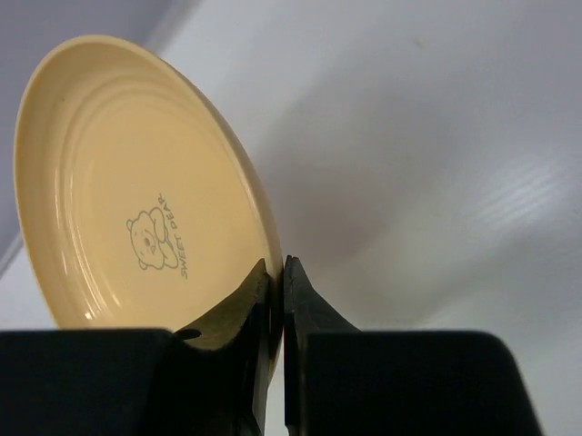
Question: I need to know which of point (x=245, y=108) and point (x=36, y=59) is farther from the camera.
Answer: Point (x=36, y=59)

Question: I need to know which of point (x=444, y=263) and point (x=35, y=350) is farther from the camera.
Answer: Point (x=444, y=263)

Question: I need to know which of point (x=300, y=302) and point (x=451, y=253) is farther from the camera.
Answer: Point (x=451, y=253)

Question: Depth reading at point (x=199, y=334)? I need it in cm.
Answer: 7.4 centimetres

